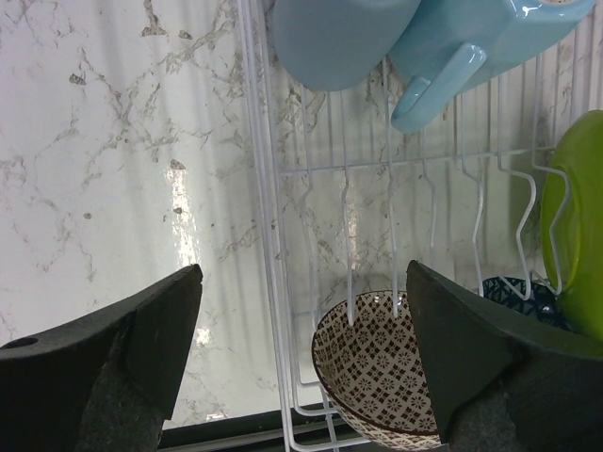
Answer right or left: which side of the brown-white bowl @ <367, 362> is the gripper on in the image?
Answer:
Left
If we want the gripper farther from the light-blue mug @ <457, 44>, do we nudge it right or left?
Answer:
Left
When the lime-green plate @ <578, 154> is moved to the light-blue mug @ <457, 44>, does it go right or left in the photo?
Answer:
Left
